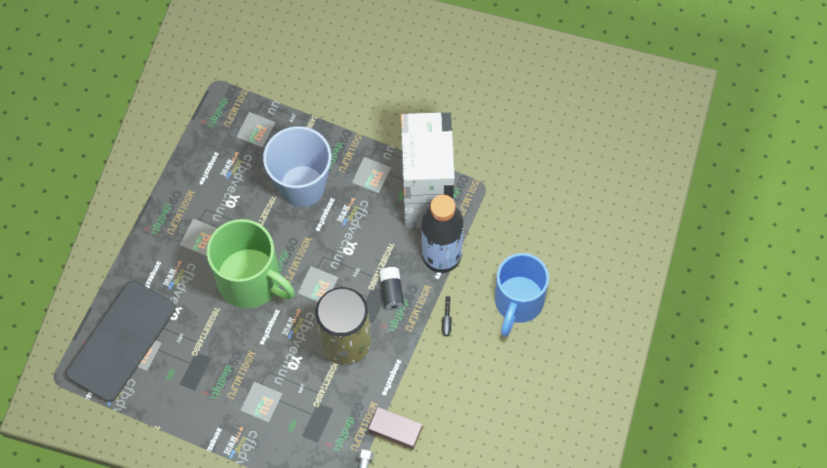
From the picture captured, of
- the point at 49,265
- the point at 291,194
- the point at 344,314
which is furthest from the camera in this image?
the point at 49,265

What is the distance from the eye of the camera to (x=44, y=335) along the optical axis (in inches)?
84.13

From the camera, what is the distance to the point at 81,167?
3.033 meters

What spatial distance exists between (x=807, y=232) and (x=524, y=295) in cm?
100.8

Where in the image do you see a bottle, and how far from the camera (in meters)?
(442, 235), 2.052 meters

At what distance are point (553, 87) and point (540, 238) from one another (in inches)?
9.07

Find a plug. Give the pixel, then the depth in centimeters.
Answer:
[447, 319], 212.7 centimeters

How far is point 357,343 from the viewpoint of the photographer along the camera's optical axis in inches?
80.72

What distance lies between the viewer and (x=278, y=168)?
2.189 meters

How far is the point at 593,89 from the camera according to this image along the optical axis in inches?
89.34

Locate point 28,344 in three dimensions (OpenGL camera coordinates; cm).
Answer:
(-69.0, -19.8, -290.0)

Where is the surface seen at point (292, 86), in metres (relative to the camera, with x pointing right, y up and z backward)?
(-0.171, 0.208, -2.275)

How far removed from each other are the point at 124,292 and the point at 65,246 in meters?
0.862

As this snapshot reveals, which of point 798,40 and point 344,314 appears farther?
point 798,40

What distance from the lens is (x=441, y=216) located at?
2.017 metres

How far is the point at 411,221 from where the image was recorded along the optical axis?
2169 mm

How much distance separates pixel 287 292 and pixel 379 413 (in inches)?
7.75

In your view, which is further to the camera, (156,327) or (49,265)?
(49,265)

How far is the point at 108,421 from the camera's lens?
209.2 centimetres
